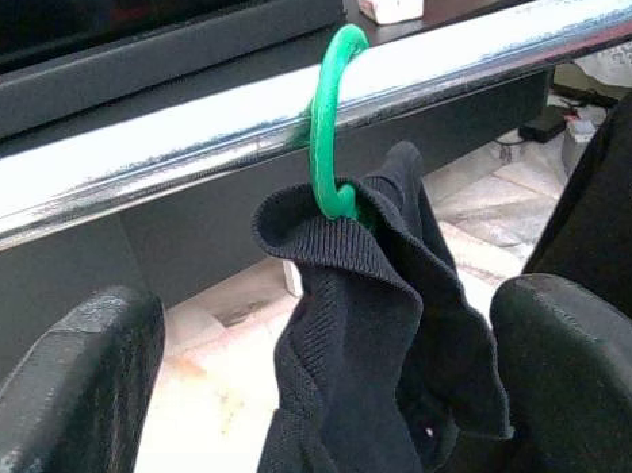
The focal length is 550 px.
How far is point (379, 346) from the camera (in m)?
0.14
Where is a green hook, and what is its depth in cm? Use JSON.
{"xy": [332, 116], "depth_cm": 13.0}
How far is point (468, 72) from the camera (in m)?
0.15
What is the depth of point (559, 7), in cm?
15.8
